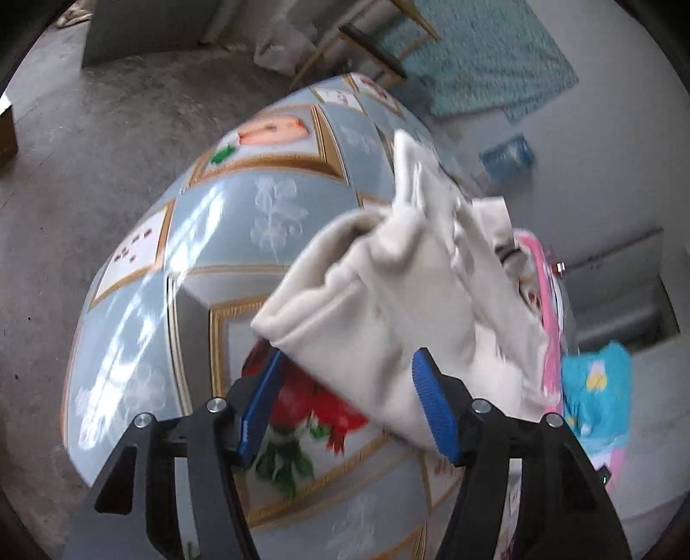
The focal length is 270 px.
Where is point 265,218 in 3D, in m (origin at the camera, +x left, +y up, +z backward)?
(0.046, 0.042, -0.147)

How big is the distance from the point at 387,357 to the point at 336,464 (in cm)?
6.5

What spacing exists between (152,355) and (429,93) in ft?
6.340

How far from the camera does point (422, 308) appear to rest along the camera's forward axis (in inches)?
7.01

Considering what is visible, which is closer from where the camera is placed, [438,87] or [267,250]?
[267,250]

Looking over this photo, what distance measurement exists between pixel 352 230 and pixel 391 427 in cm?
12.1

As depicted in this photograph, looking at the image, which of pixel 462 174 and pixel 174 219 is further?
pixel 462 174

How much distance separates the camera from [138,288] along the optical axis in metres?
0.106

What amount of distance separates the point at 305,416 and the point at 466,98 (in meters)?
1.946

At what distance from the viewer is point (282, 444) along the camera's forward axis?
110 mm

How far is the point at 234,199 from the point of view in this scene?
0.143m

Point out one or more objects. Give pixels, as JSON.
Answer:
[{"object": "crumpled cream-white fabric garment", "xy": [388, 302]}]

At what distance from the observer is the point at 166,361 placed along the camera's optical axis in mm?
94

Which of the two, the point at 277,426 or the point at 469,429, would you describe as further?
the point at 277,426

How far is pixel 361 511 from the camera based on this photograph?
0.116 m

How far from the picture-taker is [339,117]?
244 millimetres

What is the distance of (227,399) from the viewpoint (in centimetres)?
8.1

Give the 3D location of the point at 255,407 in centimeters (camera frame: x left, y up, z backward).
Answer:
(3.0, -3.9, -7.9)
